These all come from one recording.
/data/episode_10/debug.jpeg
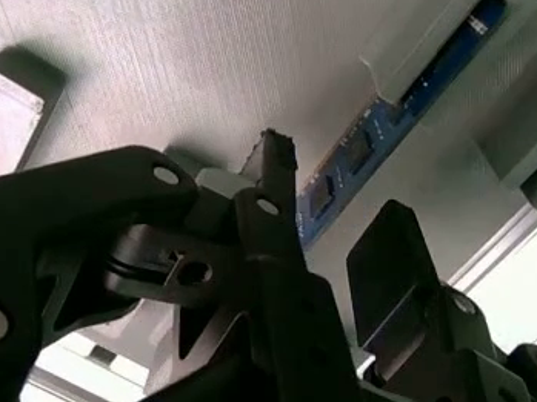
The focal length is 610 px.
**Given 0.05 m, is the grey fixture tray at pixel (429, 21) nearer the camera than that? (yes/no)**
no

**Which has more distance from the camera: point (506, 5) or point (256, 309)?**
point (506, 5)

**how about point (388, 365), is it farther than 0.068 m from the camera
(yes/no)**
yes

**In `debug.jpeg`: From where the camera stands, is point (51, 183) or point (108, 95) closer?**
point (51, 183)

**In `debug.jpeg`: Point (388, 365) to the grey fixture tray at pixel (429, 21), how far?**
0.072 m

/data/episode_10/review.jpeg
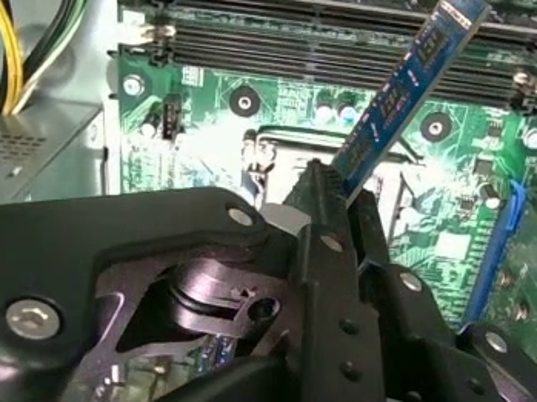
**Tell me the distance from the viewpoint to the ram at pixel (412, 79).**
0.154 m

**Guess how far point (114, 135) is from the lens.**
0.261 m

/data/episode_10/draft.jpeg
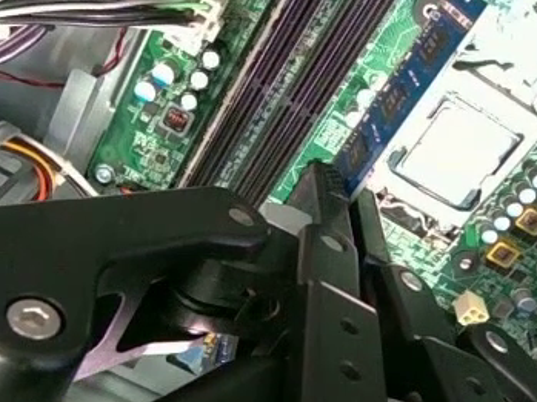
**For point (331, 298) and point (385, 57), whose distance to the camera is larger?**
point (385, 57)

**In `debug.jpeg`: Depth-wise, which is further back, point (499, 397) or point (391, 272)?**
point (391, 272)

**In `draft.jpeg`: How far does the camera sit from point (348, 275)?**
0.118 m

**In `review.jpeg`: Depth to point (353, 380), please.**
0.085 m

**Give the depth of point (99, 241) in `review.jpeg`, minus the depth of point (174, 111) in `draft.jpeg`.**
-0.139 m

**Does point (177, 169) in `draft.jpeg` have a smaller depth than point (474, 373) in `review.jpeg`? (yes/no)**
no

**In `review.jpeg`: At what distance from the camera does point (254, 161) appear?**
0.248 m

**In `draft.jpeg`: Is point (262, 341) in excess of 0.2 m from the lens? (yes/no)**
no

